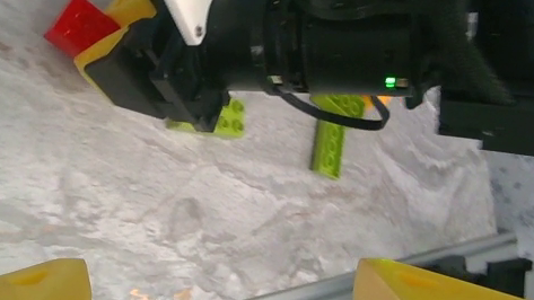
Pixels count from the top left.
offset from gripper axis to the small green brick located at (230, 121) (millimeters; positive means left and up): [-8, -91]
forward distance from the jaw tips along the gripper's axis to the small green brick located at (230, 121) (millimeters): 261
